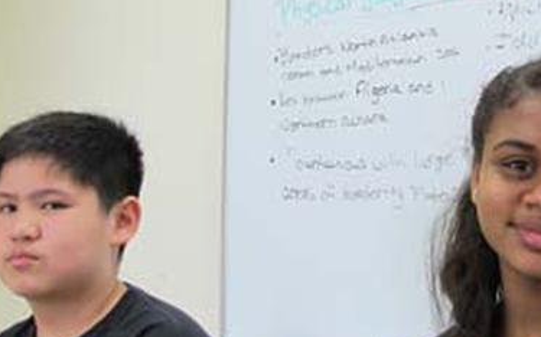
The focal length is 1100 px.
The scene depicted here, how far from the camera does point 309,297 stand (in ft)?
6.92

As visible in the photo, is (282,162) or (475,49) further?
(282,162)

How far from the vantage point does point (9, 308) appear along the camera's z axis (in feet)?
10.0

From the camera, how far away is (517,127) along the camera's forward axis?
1120 mm

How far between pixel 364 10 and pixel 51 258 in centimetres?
81

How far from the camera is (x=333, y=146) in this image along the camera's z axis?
2.07 m

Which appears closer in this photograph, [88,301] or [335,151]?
[88,301]

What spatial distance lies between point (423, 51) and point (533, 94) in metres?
0.78

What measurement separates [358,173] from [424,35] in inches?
11.5

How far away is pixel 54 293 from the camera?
4.90 feet

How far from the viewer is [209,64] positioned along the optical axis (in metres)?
2.42

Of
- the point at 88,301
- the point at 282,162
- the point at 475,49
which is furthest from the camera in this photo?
the point at 282,162

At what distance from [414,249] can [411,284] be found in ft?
0.20

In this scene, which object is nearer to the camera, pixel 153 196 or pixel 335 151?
pixel 335 151

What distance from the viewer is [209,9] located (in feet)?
7.98

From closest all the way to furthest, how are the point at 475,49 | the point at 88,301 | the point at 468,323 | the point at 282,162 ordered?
the point at 468,323, the point at 88,301, the point at 475,49, the point at 282,162

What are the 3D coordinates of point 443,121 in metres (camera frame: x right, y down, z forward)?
(0.30, -0.08, 1.86)

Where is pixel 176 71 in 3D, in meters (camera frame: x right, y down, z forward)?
(-0.21, -0.22, 2.52)

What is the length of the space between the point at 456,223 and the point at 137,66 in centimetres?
149

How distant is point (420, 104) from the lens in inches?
74.9

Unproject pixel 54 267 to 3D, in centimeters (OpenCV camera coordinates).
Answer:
(-28, 13, 147)

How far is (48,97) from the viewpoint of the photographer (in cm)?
298

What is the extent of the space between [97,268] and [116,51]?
4.31 ft
